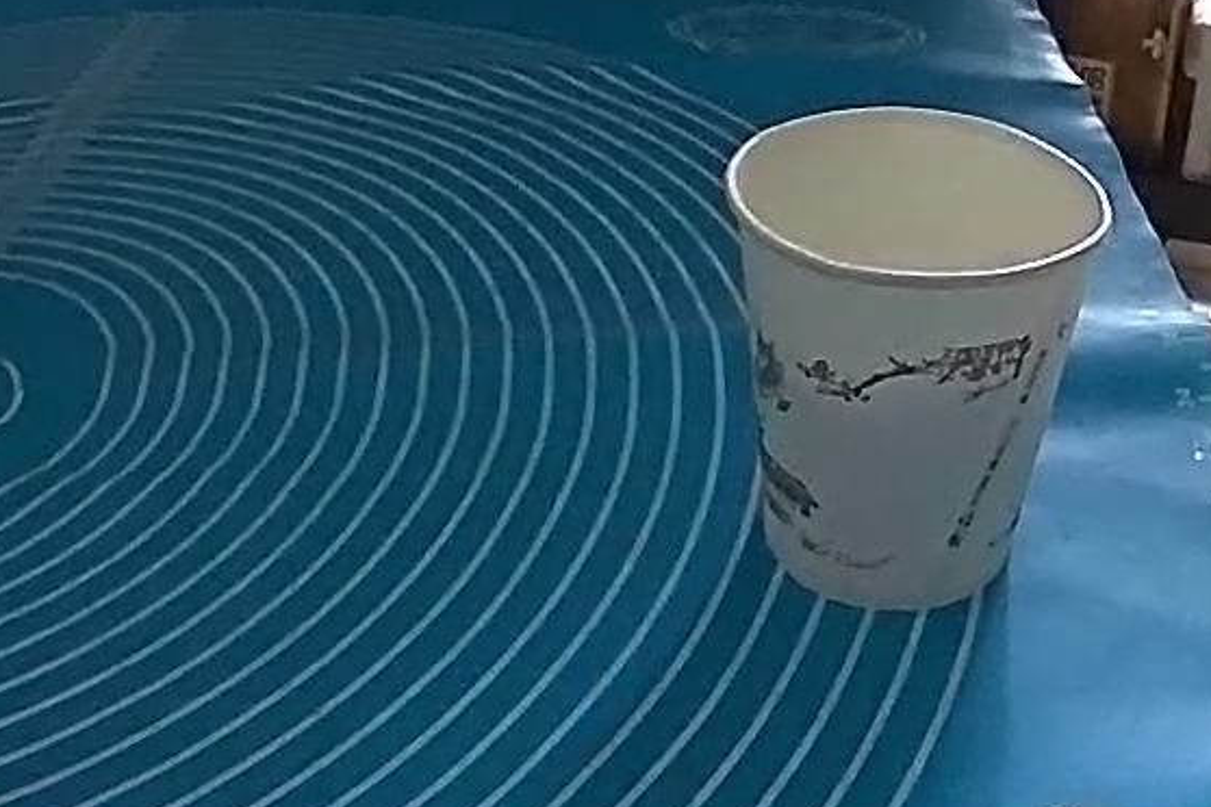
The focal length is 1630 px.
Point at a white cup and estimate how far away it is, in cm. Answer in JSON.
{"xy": [864, 469], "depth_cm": 28.4}
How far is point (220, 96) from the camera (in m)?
0.529
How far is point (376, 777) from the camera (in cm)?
27.4
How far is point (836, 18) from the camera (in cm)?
56.7
